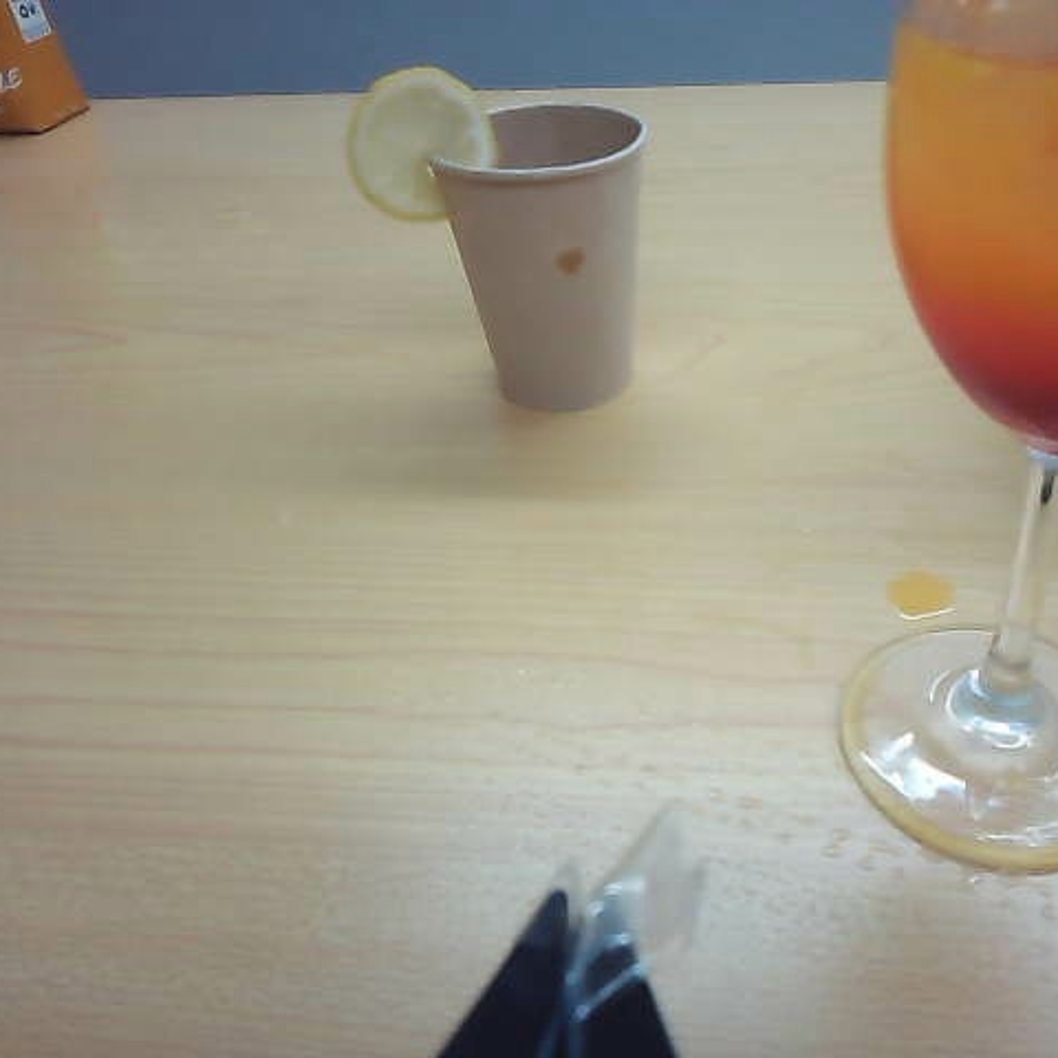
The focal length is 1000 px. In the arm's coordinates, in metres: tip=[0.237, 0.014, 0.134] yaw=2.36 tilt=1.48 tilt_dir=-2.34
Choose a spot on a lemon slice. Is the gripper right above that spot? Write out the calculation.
Lemon slice: pixel (419, 115)
Going straight down, the gripper lands: below the image
Error right in the image: about -0.076 m
Error up in the image: about 0.285 m
Image right, in the arm's axes = (cos(yaw), sin(yaw)) = (cos(2.36), sin(2.36)) = (-0.710, 0.704)
Image up, in the arm's axes = (-sin(yaw), cos(yaw)) = (-0.704, -0.710)
Move = error right * image right + error up * image up = -0.076 * (-0.710, 0.704) + 0.285 * (-0.704, -0.710) = (-0.147, -0.256) m
Goal = tip + move = (0.237, 0.014) + (-0.147, -0.256) = (0.090, -0.242) m
Length of the move = sqrt((-0.147)^2 + (-0.256)^2) = 0.295 m
Lined up (within 0.02 m)? 0.295 >= 0.02, so no
